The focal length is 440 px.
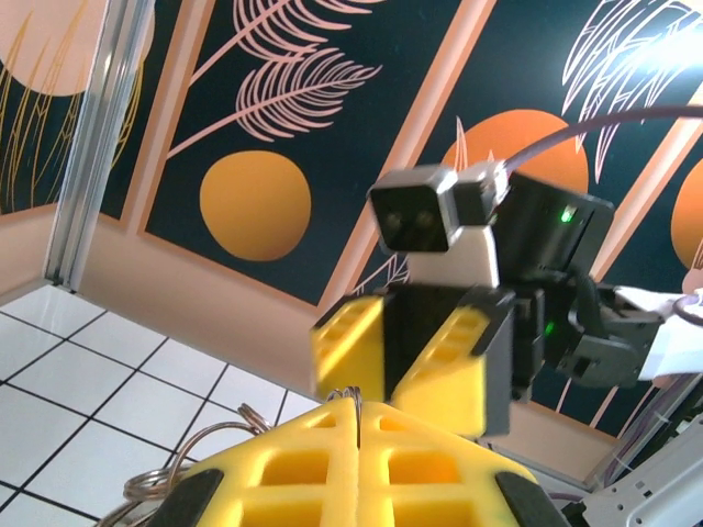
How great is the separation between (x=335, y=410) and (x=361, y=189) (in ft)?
1.98

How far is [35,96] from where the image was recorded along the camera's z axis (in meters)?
0.52

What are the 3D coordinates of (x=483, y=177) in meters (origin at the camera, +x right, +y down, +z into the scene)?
(0.069, -0.046, 0.223)

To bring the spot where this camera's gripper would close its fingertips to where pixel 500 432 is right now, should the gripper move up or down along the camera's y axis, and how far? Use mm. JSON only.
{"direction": "down", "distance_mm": 38}

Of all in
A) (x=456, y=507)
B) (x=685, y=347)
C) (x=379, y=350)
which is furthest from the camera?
(x=685, y=347)

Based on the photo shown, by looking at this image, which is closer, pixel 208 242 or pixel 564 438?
pixel 208 242

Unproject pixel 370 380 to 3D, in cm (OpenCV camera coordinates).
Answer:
(1.1, 5.9, 22.4)

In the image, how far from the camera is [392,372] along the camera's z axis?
0.24m

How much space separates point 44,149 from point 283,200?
1.079ft

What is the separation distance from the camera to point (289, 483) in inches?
2.81

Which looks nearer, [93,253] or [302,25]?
[302,25]

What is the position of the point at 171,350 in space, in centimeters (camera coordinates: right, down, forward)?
(-26.4, 12.6, 64.4)

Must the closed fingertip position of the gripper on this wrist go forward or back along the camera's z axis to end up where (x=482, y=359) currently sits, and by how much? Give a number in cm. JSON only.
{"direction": "forward", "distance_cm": 7.6}

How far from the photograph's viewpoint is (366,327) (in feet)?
0.71

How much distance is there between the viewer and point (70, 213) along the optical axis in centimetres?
67.4

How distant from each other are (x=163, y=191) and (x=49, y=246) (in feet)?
0.66

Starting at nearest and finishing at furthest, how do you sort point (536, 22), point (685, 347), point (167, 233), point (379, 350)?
point (379, 350) < point (685, 347) < point (536, 22) < point (167, 233)

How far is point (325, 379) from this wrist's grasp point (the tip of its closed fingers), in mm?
99

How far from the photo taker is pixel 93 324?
61.8 cm

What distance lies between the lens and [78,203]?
2.204ft

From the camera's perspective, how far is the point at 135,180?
0.68m

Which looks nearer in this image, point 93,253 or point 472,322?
point 472,322

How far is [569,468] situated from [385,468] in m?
0.90

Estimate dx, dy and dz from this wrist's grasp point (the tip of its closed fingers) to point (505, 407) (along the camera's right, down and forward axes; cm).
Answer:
(6.8, 2.9, 9.8)

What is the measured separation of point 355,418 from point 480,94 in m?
0.63

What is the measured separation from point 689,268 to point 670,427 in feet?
0.89

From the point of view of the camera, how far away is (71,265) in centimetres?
71.3
